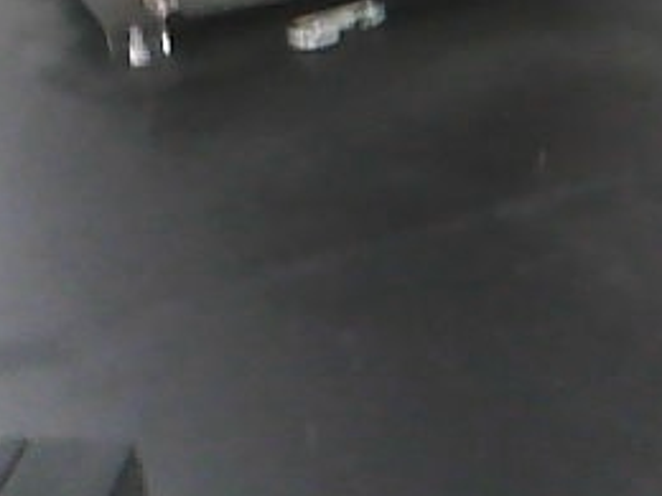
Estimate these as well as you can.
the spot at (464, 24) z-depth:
105.1 centimetres.
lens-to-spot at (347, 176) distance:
83.5 centimetres.
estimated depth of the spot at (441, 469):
57.0 centimetres.
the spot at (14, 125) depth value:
96.3 centimetres.
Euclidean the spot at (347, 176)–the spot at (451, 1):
33.1 centimetres.
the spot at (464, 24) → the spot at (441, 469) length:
56.4 centimetres.
